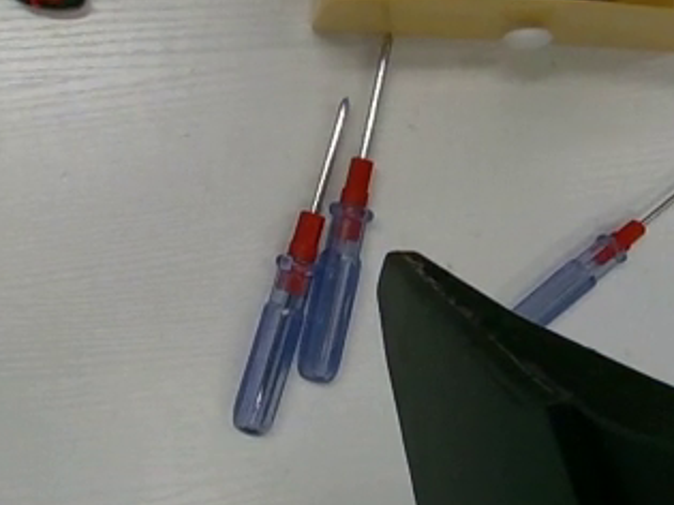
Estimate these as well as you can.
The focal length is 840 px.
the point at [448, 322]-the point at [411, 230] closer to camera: The point at [448, 322]
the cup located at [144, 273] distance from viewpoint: Not in frame
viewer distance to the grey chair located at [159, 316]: Not visible
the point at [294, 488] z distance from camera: 39.6 centimeters
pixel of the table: [56, 140]
